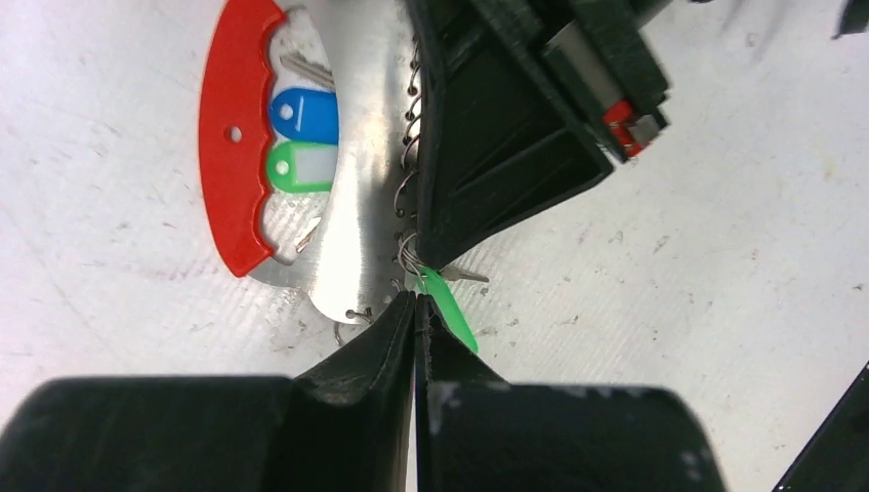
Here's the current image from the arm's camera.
Q: If an object sitting exactly at the photo's centre swapped places with the blue tag at (302,110), which way would the blue tag at (302,110) move, left or right?
A: right
B: left
A: A: right
Q: If the photo is trimmed a little at a time from the bottom, which of the blue tag at (302,110) or the green tag at (429,281) gets cut off first?
A: the green tag
B: the blue tag
A: A: the green tag
Q: If you stood where the camera is, facing the same way, which way, left or right, would you turn your head to look straight at the blue tag at (302,110)?
A: left
B: right
A: A: left
